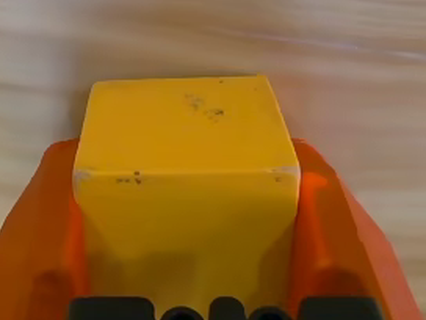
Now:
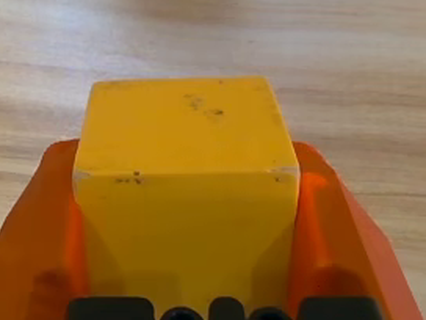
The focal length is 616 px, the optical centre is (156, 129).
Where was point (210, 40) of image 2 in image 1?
hidden
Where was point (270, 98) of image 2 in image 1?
moved
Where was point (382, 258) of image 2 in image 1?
on the gripper
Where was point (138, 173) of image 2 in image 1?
moved
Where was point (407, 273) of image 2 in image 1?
out of view
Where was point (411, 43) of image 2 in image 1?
out of view
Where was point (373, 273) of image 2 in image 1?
on the gripper
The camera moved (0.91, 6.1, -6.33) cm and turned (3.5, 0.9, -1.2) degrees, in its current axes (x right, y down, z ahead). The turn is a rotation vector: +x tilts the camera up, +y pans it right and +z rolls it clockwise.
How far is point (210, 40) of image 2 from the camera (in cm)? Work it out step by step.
In image 1: hidden, so can't triangulate
Depth ≈ 22.0 cm
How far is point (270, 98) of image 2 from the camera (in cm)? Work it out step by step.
In image 1: it moved, so can't triangulate
Depth ≈ 12.9 cm
